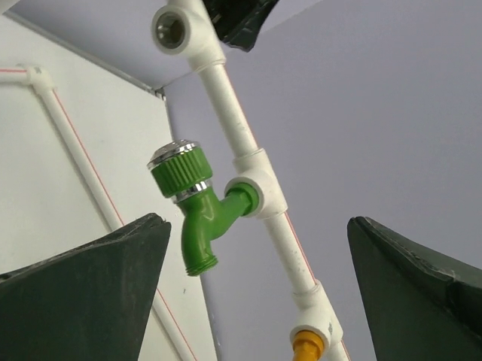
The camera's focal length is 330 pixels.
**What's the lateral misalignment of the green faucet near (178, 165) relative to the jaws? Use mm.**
51 millimetres to the left

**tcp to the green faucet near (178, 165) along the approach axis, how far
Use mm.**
Around 56 millimetres

